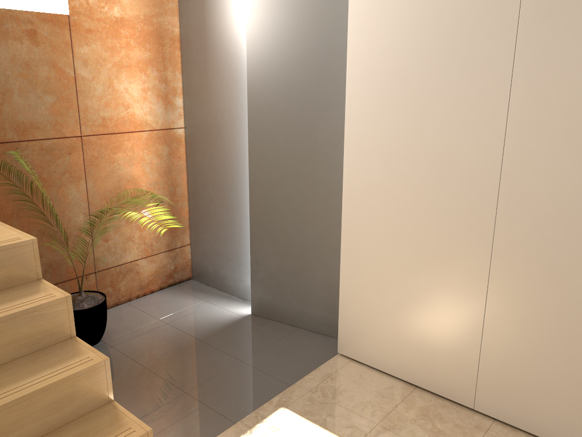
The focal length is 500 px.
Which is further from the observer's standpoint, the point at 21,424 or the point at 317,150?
the point at 317,150

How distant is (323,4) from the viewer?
2714mm

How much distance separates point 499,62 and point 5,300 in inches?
84.5

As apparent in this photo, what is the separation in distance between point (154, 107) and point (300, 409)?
2.27 m

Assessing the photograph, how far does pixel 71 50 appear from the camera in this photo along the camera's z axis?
304 centimetres

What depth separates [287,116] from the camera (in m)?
2.99

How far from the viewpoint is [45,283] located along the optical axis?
6.84 ft

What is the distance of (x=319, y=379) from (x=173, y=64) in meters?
2.38

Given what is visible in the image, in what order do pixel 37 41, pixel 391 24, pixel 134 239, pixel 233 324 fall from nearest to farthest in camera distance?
pixel 391 24
pixel 37 41
pixel 233 324
pixel 134 239

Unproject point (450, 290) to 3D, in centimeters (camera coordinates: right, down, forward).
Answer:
(75, 34, 237)

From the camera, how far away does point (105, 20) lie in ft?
10.4

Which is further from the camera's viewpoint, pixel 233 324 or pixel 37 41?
pixel 233 324

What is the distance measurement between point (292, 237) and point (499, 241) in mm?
1327

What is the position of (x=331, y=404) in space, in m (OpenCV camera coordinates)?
(0.20, 0.91, 2.47)

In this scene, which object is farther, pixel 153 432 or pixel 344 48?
pixel 344 48

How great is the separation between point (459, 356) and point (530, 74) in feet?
4.28

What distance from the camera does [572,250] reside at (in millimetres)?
1992

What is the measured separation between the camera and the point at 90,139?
3.23m

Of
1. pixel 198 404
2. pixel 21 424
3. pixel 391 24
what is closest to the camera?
pixel 21 424

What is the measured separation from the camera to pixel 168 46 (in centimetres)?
355

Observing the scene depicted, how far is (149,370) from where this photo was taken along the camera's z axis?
9.20 ft

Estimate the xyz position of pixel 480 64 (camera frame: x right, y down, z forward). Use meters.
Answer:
(0.78, -0.64, 2.08)

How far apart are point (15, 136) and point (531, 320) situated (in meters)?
2.85
